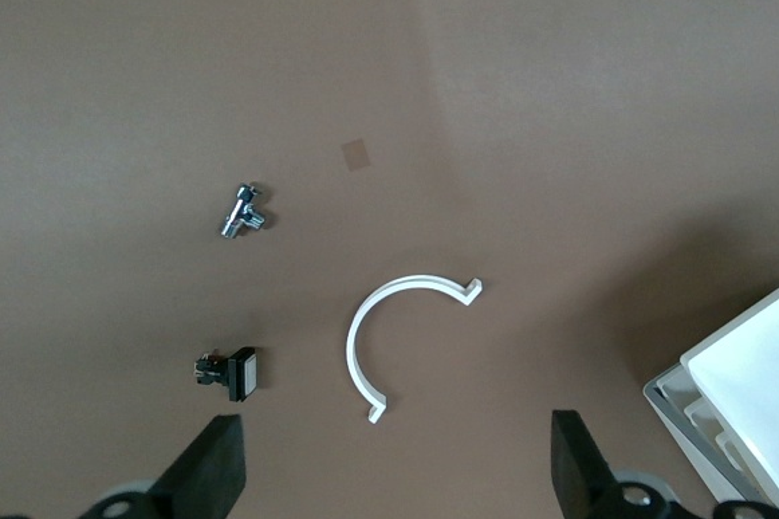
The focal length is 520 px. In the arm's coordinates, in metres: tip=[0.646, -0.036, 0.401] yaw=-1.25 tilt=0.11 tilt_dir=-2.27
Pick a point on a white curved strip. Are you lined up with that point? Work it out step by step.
White curved strip: pixel (463, 294)
Spot straight below the gripper: (401, 215)
Offset right in the image ~ 0.064 m
Offset up in the image ~ -0.086 m
Image right, in the arm's axes = (cos(yaw), sin(yaw)) = (cos(-1.25), sin(-1.25)) = (0.315, -0.949)
Image up, in the arm's axes = (-sin(yaw), cos(yaw)) = (0.949, 0.315)
Move = offset right * image right + offset up * image up = 0.064 * (0.315, -0.949) + (-0.086) * (0.949, 0.315) = (-0.061, -0.088) m
Target = tip + move = (0.646, -0.036) + (-0.061, -0.088) = (0.585, -0.124) m
Length of the move = sqrt((-0.061)**2 + (-0.088)**2) = 0.107 m
Lined up (within 0.02 m)? 0.107 >= 0.02, so no
